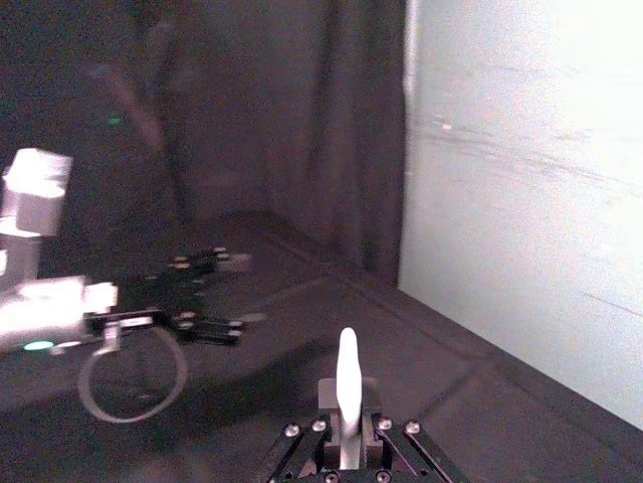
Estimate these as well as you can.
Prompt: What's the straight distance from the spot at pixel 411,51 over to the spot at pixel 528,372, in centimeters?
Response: 64.8 centimetres.

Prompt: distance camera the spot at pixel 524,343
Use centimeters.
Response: 78.4 centimetres.

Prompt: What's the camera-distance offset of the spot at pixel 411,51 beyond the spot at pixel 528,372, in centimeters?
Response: 37.2 centimetres.

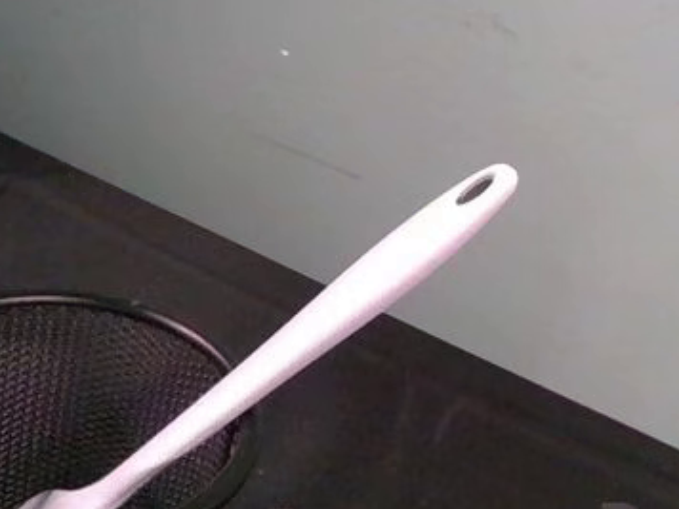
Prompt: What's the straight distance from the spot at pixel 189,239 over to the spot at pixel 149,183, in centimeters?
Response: 43.7 centimetres.

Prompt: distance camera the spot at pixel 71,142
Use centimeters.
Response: 88.1 centimetres.

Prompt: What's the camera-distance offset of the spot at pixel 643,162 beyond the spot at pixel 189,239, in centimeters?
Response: 20.7 centimetres.

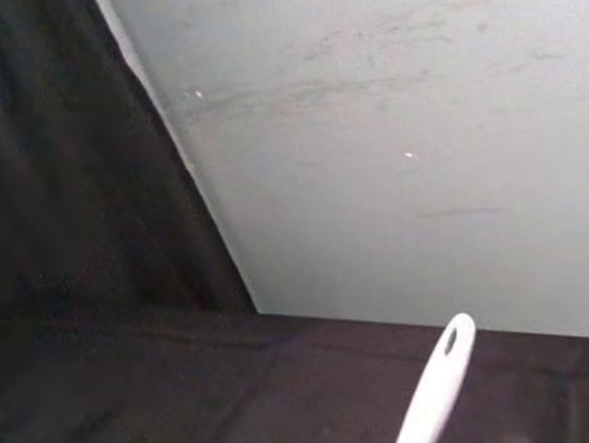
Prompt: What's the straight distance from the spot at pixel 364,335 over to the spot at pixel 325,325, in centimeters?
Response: 4.9 centimetres.

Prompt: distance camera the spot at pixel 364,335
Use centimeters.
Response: 48.5 centimetres.

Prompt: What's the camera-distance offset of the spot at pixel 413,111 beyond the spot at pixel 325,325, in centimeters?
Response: 19.6 centimetres.

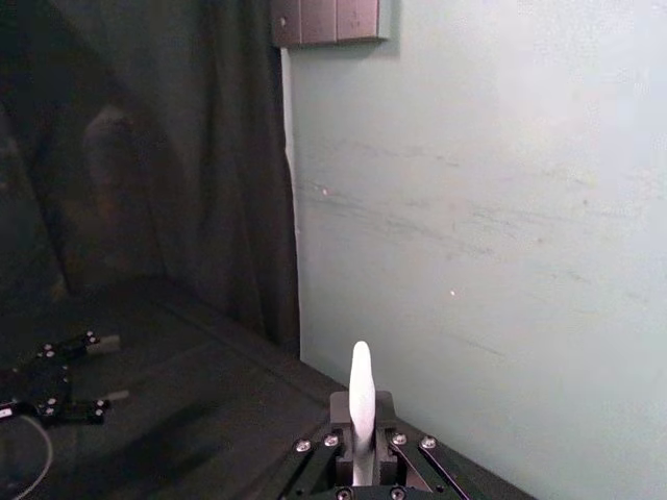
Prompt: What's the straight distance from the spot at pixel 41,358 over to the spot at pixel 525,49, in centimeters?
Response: 73.5 centimetres.

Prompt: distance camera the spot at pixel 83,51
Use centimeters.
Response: 73.6 centimetres.

